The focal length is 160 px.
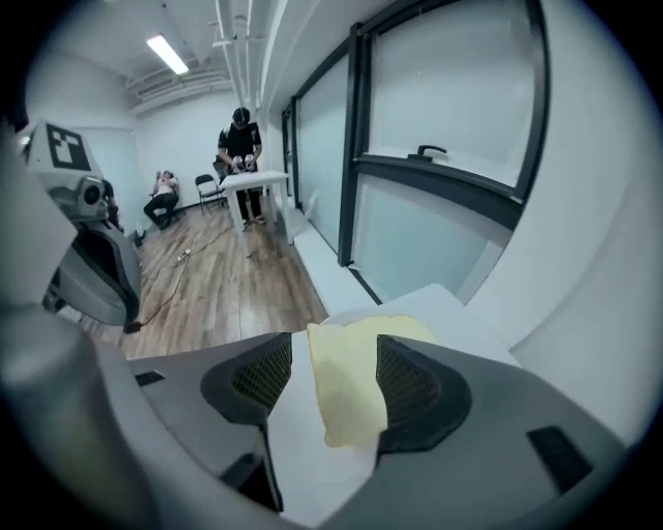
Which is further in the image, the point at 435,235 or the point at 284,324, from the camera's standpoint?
the point at 284,324

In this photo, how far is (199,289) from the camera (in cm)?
116.6

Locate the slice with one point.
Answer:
(351, 386)

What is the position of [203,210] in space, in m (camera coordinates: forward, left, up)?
(2.975, 3.067, 1.217)

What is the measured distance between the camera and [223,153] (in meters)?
1.489

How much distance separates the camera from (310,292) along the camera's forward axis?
4.001 feet

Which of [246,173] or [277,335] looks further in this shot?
[246,173]

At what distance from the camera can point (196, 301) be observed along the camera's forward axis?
105.4 cm

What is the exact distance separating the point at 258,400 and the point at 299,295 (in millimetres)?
1173

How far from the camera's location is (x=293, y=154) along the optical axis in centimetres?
201.0

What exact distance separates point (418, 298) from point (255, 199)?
2.589 m

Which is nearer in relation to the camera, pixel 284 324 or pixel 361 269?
pixel 284 324

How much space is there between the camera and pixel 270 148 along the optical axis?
2514mm

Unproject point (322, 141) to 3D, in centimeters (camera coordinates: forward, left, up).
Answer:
(125.3, 10.1, 113.5)

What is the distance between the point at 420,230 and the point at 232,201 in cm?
148.7

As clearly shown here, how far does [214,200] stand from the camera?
3.355 metres

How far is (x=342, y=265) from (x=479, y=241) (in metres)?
0.989

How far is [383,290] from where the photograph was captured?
3.312ft
